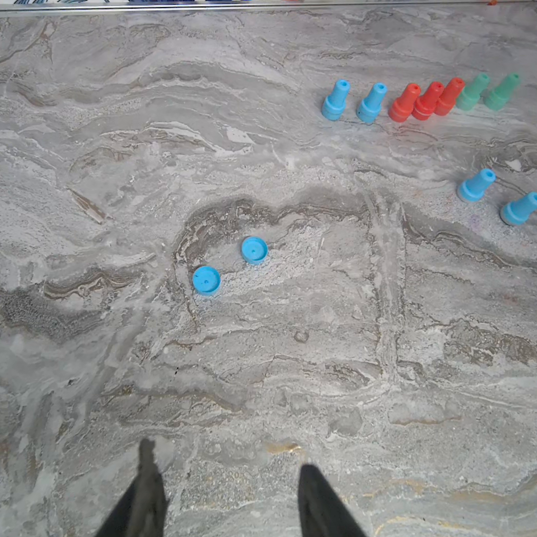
1. The blue cap at (205, 278) is on the left or the right of the end effector?
I'd say left.
2. What forward distance along the gripper's pointing direction separates the fingertips from the blue cap at (205, 278)?
0.235 metres from the fingertips.
